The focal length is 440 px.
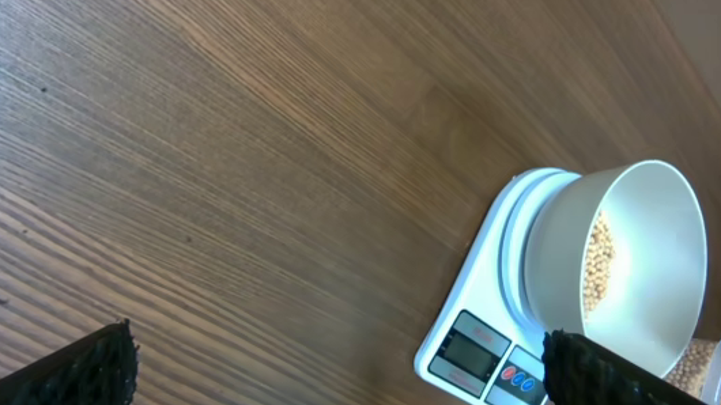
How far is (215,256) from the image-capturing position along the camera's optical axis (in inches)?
10.70

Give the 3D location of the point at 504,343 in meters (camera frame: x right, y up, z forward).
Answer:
(0.119, -0.117, 0.368)

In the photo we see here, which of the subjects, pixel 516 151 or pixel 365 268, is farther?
pixel 516 151

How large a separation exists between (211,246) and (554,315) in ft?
0.788

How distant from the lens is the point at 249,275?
0.926 feet

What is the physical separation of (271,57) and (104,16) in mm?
97

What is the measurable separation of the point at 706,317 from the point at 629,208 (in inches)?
13.15

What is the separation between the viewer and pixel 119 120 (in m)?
0.243

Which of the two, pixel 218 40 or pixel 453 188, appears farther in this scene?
pixel 453 188

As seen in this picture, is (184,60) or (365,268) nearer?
(184,60)

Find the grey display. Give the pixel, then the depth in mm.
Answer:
(471,349), 353 mm

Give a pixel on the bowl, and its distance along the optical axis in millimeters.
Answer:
[554, 262], 313 millimeters

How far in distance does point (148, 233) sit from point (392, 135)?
181 mm

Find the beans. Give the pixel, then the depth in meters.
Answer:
(597, 269), 0.391 meters

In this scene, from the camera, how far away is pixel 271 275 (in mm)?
290

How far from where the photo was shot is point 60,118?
229 mm

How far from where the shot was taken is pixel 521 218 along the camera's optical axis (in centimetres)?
35.6

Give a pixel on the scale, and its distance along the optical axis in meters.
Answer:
(498,265), 0.358 meters

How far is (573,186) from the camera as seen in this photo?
1.108 ft

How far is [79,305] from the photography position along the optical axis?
0.236m

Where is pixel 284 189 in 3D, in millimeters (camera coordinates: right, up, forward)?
(-50, 9, 293)
